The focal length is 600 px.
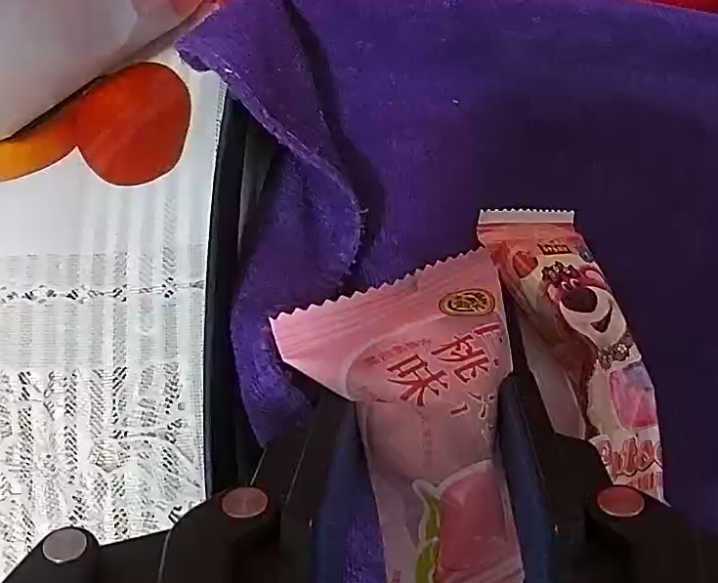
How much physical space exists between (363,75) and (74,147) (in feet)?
0.327

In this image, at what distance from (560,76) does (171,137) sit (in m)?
0.131

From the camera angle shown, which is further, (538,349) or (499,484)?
(538,349)

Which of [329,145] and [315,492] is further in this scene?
[329,145]

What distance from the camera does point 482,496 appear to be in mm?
113

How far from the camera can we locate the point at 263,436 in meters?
0.123

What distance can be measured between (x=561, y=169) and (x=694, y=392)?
82 mm

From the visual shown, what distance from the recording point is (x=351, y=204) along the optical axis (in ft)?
0.525

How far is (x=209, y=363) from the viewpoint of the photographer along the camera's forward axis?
0.126 metres

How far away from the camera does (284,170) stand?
15.6cm

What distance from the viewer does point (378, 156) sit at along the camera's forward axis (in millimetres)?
178

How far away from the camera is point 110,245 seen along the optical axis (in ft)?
0.559

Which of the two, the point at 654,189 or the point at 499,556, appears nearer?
the point at 499,556

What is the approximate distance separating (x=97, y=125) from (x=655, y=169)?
0.190 m

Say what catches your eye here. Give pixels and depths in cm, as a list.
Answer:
- long bear-print snack packet (582, 340): 14.1 cm
- purple towel (636, 125): 18.6 cm
- pink peach-flavour snack packet (431, 437): 11.9 cm

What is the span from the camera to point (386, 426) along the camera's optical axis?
121 millimetres

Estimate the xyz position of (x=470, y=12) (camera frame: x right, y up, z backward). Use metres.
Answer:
(0.033, 0.087, -0.170)

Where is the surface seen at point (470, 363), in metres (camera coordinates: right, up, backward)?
(0.024, -0.016, -0.127)
